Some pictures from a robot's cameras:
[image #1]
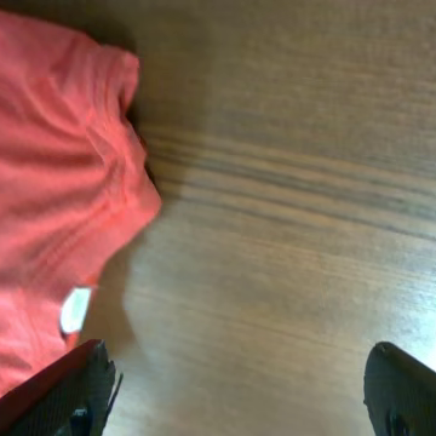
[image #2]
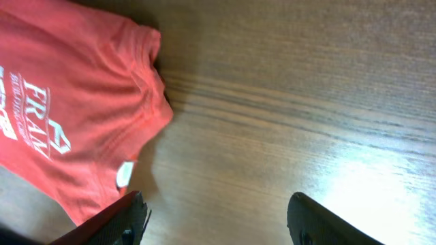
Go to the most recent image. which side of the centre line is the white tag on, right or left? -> left
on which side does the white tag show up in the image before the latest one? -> left
